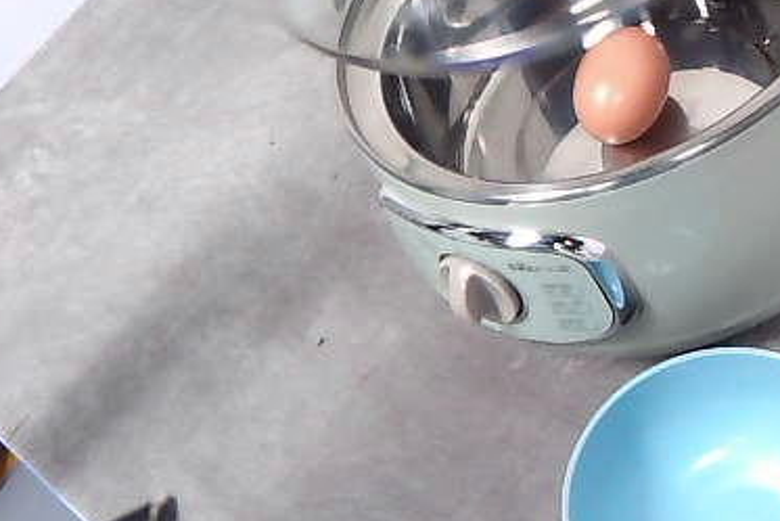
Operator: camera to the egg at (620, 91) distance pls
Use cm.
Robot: 42.4 cm.
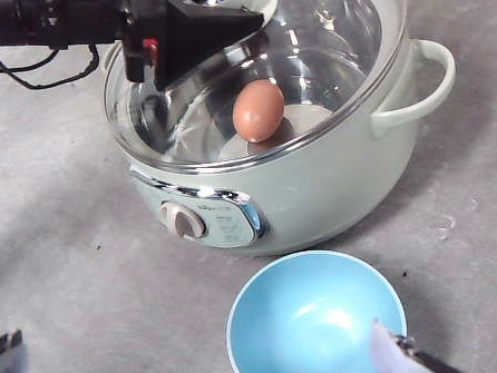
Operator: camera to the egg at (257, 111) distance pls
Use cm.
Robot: 42.2 cm.
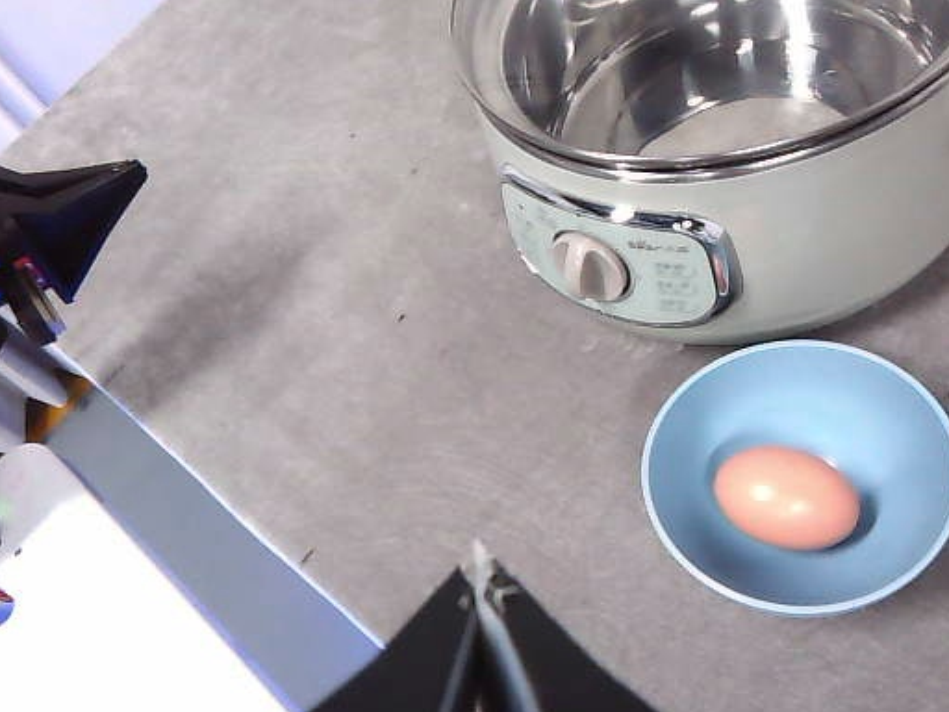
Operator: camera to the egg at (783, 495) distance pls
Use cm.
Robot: 34.9 cm.
